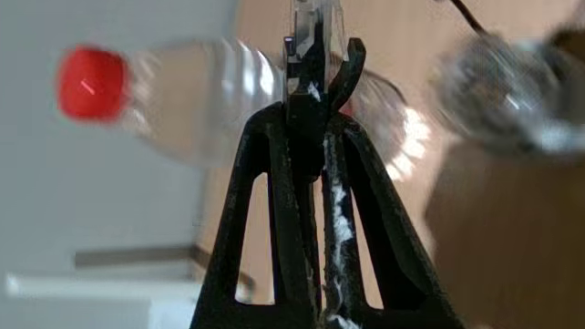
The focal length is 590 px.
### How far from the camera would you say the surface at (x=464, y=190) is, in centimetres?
The depth is 35.3 centimetres.

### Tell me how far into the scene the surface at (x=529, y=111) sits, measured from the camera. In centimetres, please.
About 26.6 centimetres from the camera.

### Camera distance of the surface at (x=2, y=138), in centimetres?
Maybe 38.9 centimetres.

